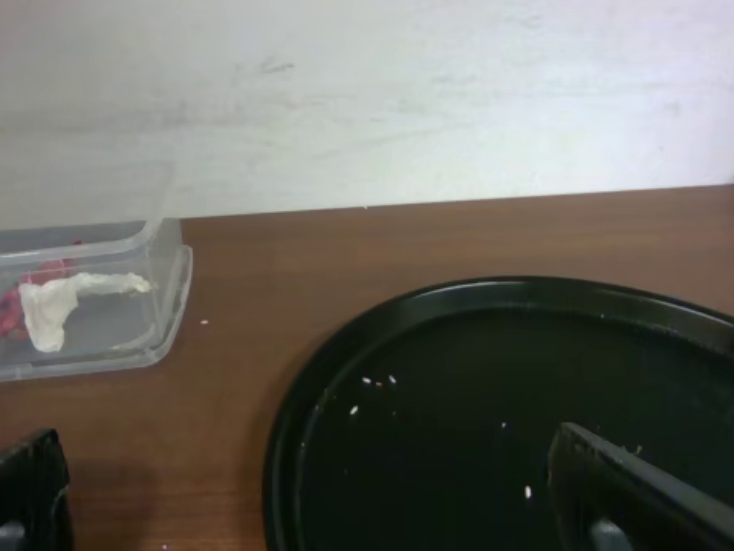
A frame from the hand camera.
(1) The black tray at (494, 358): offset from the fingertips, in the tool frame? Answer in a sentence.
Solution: The gripper should go 13.4 centimetres right, 14.0 centimetres down and 22.7 centimetres forward.
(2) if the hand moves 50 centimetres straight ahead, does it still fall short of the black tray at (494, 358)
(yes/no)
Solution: No.
